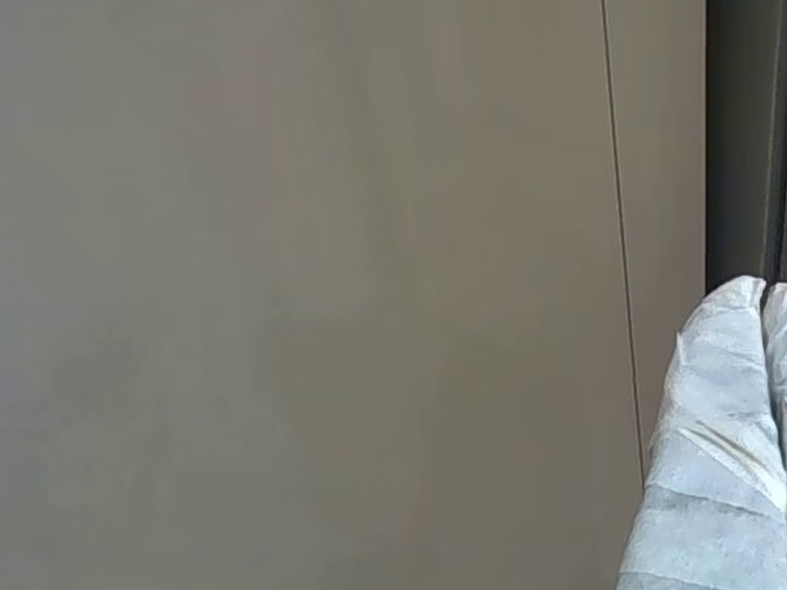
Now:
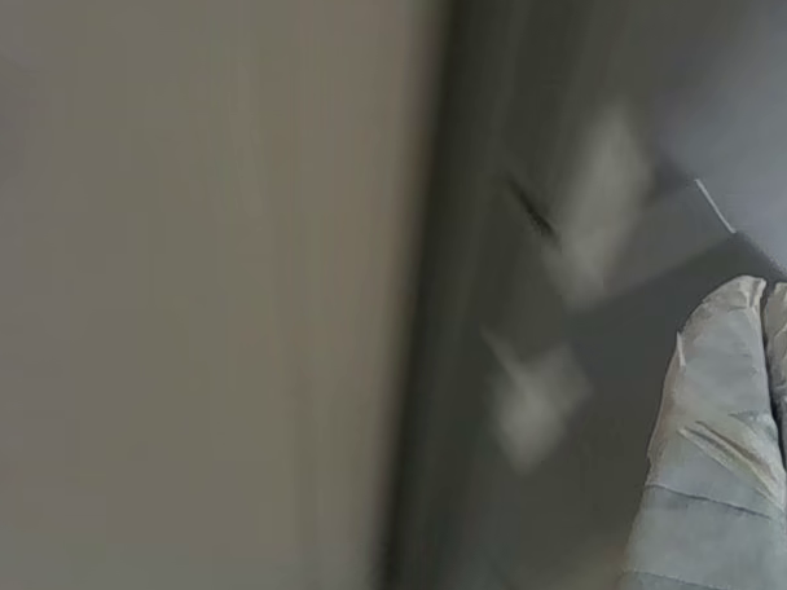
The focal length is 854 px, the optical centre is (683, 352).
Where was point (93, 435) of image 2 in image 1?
[470, 164]
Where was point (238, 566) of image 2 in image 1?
[579, 406]
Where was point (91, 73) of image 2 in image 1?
out of view
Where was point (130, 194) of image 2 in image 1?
out of view
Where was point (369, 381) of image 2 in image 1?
[692, 200]
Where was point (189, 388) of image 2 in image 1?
[544, 138]
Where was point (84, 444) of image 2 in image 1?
[464, 173]
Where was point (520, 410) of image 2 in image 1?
out of view
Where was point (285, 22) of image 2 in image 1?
out of view
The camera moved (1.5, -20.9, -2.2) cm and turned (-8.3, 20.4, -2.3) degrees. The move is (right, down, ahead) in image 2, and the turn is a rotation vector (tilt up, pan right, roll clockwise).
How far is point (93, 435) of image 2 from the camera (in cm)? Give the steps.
Match in image 1: (470, 164)
Lens distortion: small
Without the rotation = (470, 164) rotated by (8.3, -20.4, 2.3) degrees = (89, -37)
Shift in y = -37 - 435 = -472 px
Pixels from centre = -37 - 352 = -389 px
Depth = (focal length * move down - pixels from centre * move ahead) / shift = (854 * (-20.9) - (-389) * (-2.2)) / (-472) = (-17848.6 - 855.8) / (-472) = -18704.4 / (-472) = 39.6 cm
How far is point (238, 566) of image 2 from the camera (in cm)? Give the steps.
Match in image 1: (579, 406)
Lens distortion: small
Without the rotation = (579, 406) rotated by (8.3, -20.4, 2.3) degrees = (241, 268)
Shift in y = 268 - 566 = -298 px
Pixels from centre = 268 - 352 = -84 px
Depth = (focal length * move down - pixels from centre * move ahead) / shift = (854 * (-20.9) - (-84) * (-2.2)) / (-298) = (-17848.6 - 184.8) / (-298) = -18033.4 / (-298) = 60.5 cm
